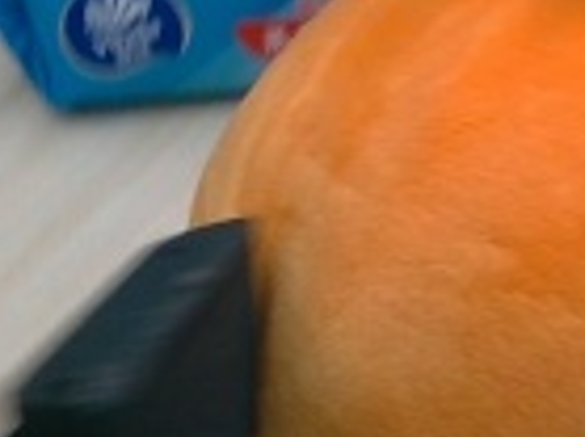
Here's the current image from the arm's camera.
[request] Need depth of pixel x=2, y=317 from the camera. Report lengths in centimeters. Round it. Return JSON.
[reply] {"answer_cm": 24}
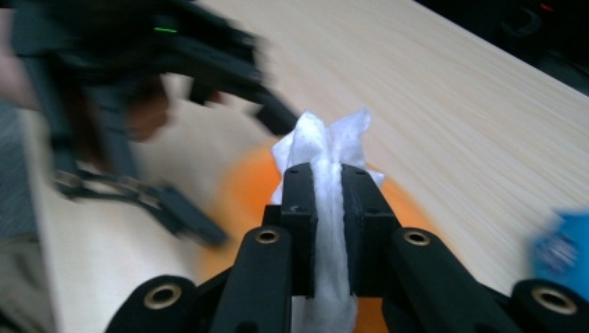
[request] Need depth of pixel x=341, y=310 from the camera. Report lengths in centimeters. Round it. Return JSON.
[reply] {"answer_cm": 8}
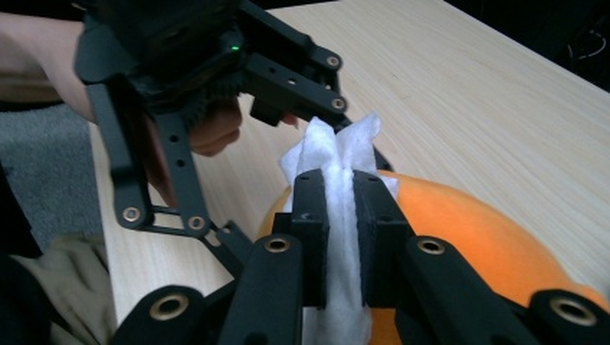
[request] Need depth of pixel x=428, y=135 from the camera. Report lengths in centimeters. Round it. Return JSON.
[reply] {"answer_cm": 33}
